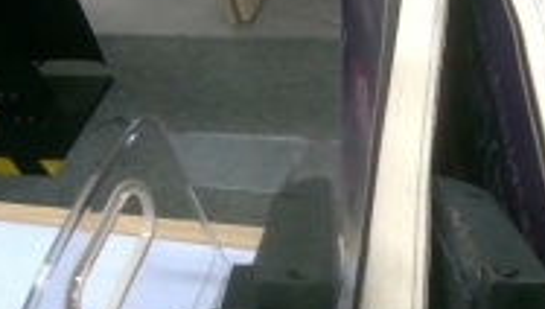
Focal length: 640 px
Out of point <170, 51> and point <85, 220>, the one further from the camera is point <170, 51>.
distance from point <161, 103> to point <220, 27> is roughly 32 cm
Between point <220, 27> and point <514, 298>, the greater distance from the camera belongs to point <220, 27>.
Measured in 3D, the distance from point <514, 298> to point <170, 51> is 178 cm.
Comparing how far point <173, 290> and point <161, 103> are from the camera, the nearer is point <173, 290>.
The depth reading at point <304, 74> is 161 cm.
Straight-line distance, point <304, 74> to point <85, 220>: 136 cm.
